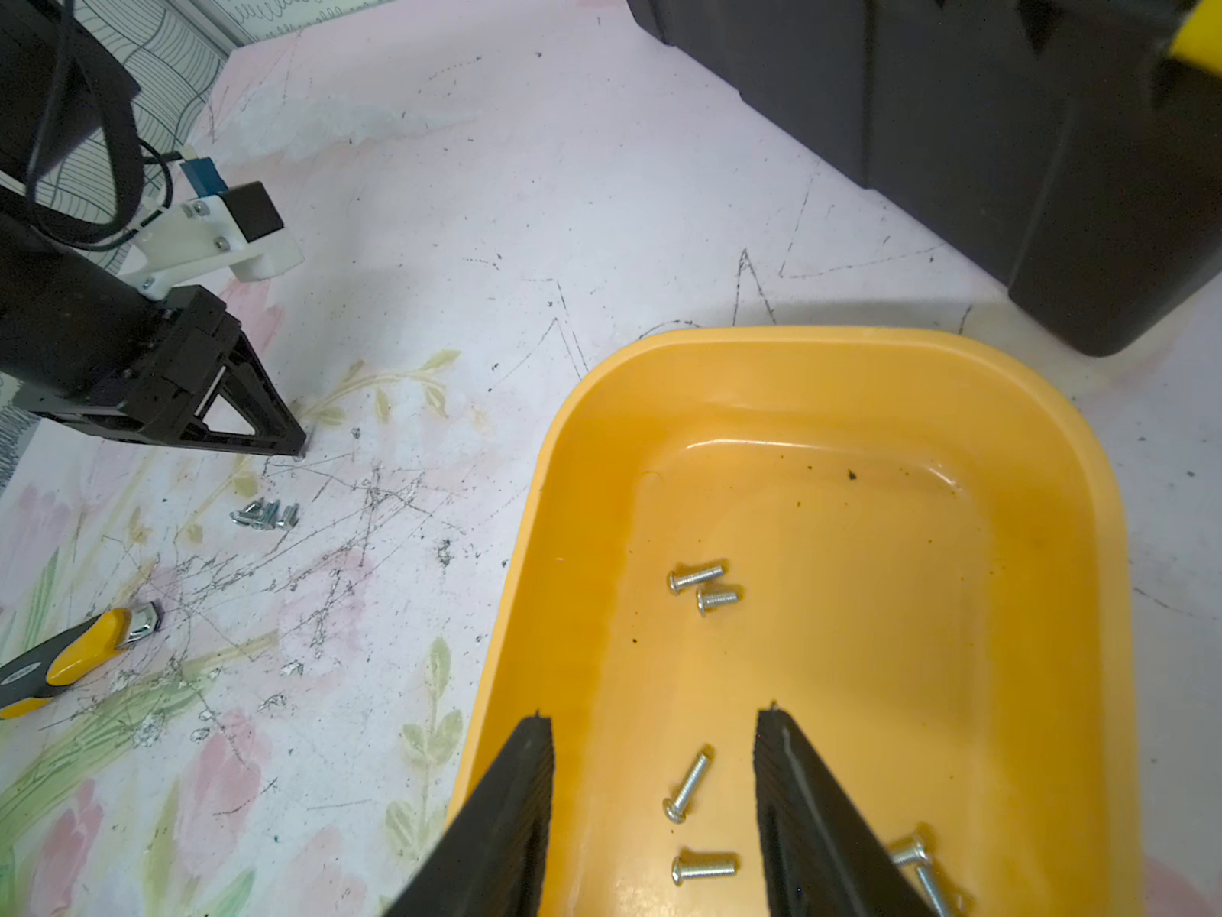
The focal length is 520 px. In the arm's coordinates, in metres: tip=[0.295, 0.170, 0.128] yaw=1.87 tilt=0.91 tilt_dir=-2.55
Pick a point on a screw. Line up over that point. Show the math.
Screw: at (677, 804)
Spot straight below the gripper: (753, 711)
Gap right in the image ≈ -0.029 m
Gap up in the image ≈ -0.030 m
Image right, in the arm's axes = (cos(yaw), sin(yaw)) = (cos(1.87), sin(1.87)) = (-0.295, 0.956)
Image up, in the arm's axes = (-sin(yaw), cos(yaw)) = (-0.956, -0.295)
Move = gap right × image right + gap up × image up = -0.029 × (-0.295, 0.956) + (-0.030) × (-0.956, -0.295) = (0.037, -0.019) m
Target = tip + move = (0.295, 0.170) + (0.037, -0.019) = (0.332, 0.151) m
Length of the move = √(0.037² + (-0.019)²) = 0.042 m
Already lined up (within 0.02 m)? 0.042 ≥ 0.02, so no
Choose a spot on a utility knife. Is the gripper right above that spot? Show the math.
Utility knife: at (76, 651)
Spot straight below the gripper: (753, 711)
Gap right in the image ≈ -0.435 m
Gap up in the image ≈ 0.021 m
Image right, in the arm's axes = (cos(yaw), sin(yaw)) = (cos(1.87), sin(1.87)) = (-0.295, 0.956)
Image up, in the arm's axes = (-sin(yaw), cos(yaw)) = (-0.956, -0.295)
Move = gap right × image right + gap up × image up = -0.435 × (-0.295, 0.956) + 0.021 × (-0.956, -0.295) = (0.108, -0.422) m
Target = tip + move = (0.295, 0.170) + (0.108, -0.422) = (0.403, -0.252) m
Length of the move = √(0.108² + (-0.422)²) = 0.436 m
Lined up (within 0.02 m)? 0.436 ≥ 0.02, so no
